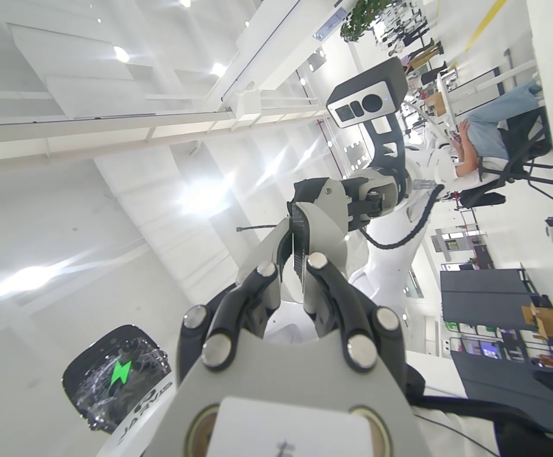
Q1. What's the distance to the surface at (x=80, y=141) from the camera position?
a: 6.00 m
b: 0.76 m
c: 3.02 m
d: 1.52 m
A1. c

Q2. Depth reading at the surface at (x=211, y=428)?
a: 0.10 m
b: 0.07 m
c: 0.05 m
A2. c

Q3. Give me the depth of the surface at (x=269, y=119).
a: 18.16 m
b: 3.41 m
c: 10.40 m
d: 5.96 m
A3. d

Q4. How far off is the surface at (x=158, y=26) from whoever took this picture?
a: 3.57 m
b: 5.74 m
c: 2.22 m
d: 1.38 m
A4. a

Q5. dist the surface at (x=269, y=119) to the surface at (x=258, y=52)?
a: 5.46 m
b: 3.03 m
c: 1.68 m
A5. c

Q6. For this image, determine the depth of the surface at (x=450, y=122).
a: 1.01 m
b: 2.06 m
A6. b

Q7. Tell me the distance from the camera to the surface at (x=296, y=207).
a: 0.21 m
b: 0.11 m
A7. b

